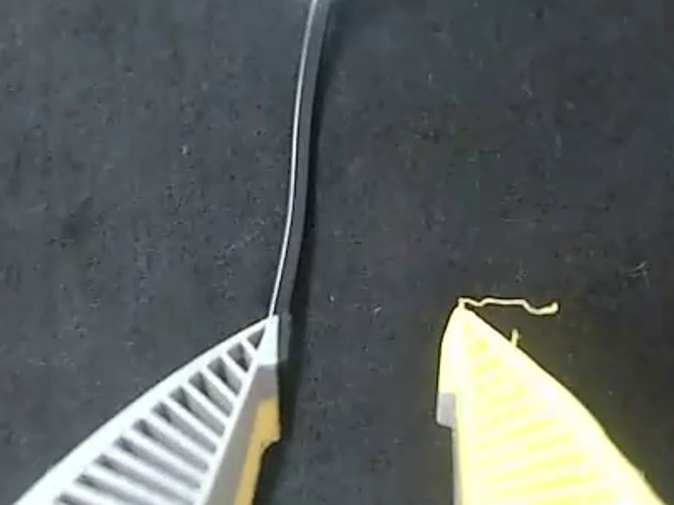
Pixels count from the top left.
Question: nearer the camera? the spot at (178, 487) or the spot at (17, 412)
Answer: The spot at (178, 487)

Question: I want to know how far the spot at (402, 9) is from the camera.
Answer: 18.6 centimeters

Question: How far does the spot at (616, 149) lie from the point of view of this shot?
Answer: 16.4 centimeters

Question: I'd like to know which is nearer the camera: the spot at (347, 408) or the spot at (572, 415).
Answer: The spot at (572, 415)

Question: Where along the depth axis is the spot at (216, 417), counting from the camera?
Answer: 10.4 centimeters

